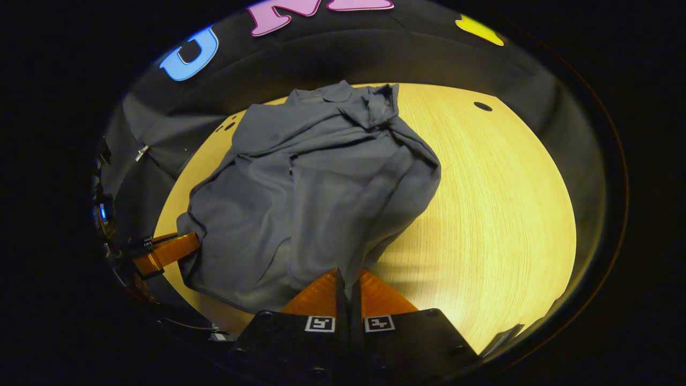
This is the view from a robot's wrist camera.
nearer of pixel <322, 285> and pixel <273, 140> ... pixel <322, 285>
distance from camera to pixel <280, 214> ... 213 millimetres
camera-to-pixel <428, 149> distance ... 217 millimetres
